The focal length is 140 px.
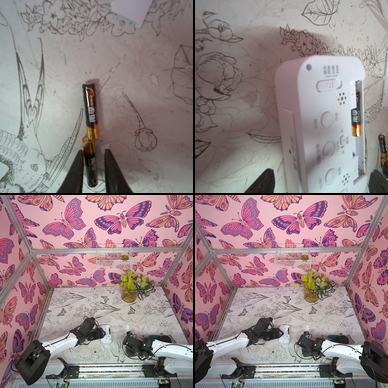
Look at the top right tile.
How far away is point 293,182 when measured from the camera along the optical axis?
0.12 metres

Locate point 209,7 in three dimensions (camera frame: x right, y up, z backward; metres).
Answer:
(-0.053, 0.057, -0.111)

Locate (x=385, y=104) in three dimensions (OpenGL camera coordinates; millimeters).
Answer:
(169, -13, -217)

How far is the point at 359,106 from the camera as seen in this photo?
124 millimetres

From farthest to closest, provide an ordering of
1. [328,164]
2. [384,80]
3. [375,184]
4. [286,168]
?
[384,80], [286,168], [328,164], [375,184]

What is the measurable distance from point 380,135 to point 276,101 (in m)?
0.20

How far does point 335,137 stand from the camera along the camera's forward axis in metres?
0.11

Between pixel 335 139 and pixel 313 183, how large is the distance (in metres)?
0.03

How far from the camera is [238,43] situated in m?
0.12

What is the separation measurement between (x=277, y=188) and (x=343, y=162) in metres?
0.07

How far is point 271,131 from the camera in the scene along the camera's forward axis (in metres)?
0.13

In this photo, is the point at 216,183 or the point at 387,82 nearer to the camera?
the point at 216,183

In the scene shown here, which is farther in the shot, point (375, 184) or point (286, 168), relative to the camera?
point (286, 168)

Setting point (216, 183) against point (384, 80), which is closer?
point (216, 183)

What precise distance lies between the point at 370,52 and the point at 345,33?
0.06 meters

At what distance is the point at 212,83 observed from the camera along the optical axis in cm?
11.4

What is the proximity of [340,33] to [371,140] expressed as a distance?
16.8cm

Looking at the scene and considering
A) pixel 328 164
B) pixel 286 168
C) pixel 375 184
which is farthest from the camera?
pixel 286 168

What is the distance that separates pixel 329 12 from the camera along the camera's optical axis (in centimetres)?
15.4

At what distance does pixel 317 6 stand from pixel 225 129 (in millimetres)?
142

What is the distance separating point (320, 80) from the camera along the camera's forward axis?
97mm

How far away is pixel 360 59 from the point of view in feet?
0.60

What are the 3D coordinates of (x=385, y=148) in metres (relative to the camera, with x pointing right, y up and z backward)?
(0.171, -0.090, -0.216)
